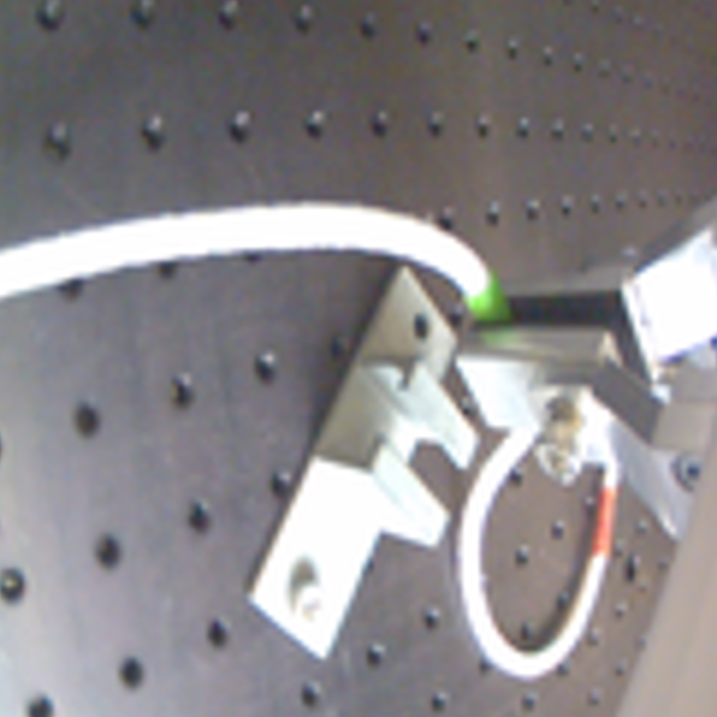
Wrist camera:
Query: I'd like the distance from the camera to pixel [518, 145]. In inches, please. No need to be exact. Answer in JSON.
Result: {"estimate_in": 9}
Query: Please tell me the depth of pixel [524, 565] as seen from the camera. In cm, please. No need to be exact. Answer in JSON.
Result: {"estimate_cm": 23}
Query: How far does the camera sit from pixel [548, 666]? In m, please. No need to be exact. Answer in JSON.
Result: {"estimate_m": 0.23}
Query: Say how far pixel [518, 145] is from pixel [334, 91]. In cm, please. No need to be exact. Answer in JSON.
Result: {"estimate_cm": 9}
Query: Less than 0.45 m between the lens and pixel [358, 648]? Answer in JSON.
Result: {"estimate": true}
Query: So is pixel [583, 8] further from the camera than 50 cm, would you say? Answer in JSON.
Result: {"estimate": false}
